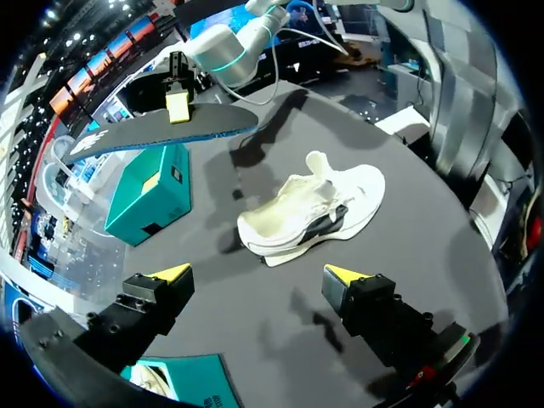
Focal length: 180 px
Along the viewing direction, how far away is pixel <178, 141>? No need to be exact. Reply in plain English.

From the lens, pixel <178, 141> is about 14 centimetres away.

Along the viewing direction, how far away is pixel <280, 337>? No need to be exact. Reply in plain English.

From the lens, pixel <280, 337> is about 25 centimetres away.

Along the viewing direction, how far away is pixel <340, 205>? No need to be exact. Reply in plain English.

From the lens, pixel <340, 205> is about 27 centimetres away.

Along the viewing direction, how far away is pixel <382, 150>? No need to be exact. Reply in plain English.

From the lens, pixel <382, 150> is about 38 centimetres away.

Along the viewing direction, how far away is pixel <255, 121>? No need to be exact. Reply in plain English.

From the lens, pixel <255, 121> is about 19 centimetres away.

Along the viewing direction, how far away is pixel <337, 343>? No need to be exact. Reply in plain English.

From the lens, pixel <337, 343> is about 21 centimetres away.

